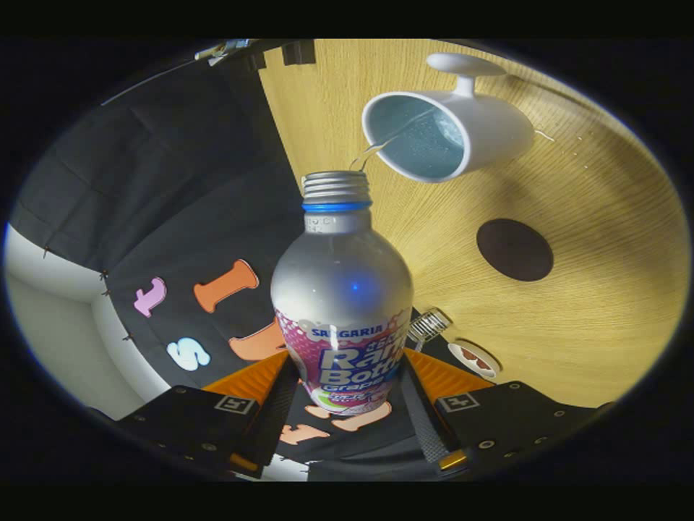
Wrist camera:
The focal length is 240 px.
Quick one: depth of the bottle at (343, 304) (cm)?
Answer: 8.4
Find the depth of the spot at (222, 223). In cm, please.
Answer: 63.1
The bottle at (343, 304) to the spot at (276, 235), how far (cm)?
Answer: 61.2
please estimate depth for the coaster at (515, 250)
In cm, please.
Answer: 16.4
So how far is the coaster at (515, 250) from the spot at (484, 337) (cm)?
Answer: 22.2
Determine whether the spot at (468, 281) is positioned at a distance of less than 10 centimetres from the camera.
Answer: no
Is the camera more than 100 centimetres away from the spot at (255, 288)?
Answer: no
